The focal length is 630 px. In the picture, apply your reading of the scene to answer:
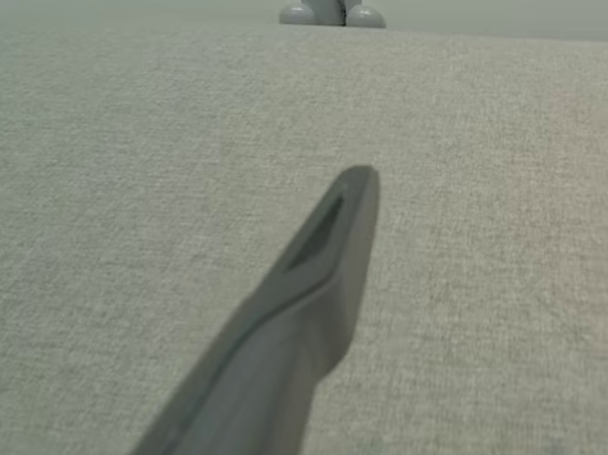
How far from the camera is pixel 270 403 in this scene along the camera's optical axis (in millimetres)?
76

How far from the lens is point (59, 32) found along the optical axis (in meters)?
0.405

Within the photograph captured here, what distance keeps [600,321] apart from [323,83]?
183 millimetres

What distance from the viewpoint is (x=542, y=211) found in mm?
215

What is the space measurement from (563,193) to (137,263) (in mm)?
147

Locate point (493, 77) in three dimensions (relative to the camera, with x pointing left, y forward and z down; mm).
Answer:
(-89, 294, -73)

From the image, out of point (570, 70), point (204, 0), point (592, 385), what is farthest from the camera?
point (204, 0)

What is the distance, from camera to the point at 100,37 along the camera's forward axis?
39.0 centimetres

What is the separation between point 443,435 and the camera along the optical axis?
0.165 meters

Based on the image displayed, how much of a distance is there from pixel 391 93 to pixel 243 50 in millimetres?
100

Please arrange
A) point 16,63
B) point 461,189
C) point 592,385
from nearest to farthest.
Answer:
point 592,385
point 461,189
point 16,63

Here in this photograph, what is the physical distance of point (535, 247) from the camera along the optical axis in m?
0.203

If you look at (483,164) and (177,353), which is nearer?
(177,353)

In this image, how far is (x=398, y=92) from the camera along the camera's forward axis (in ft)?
0.956

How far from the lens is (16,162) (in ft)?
0.951

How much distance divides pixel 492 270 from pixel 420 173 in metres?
0.057

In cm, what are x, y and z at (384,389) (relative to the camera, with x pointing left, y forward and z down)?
(-2.2, 17.8, 4.4)

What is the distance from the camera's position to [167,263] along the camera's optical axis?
23.0 centimetres

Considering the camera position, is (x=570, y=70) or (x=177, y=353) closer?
(x=177, y=353)

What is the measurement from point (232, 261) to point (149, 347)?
36 millimetres

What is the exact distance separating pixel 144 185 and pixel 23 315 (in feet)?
0.200

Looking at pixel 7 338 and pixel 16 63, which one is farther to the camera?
pixel 16 63

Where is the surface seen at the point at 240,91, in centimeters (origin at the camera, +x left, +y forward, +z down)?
(2.9, 31.3, -6.4)
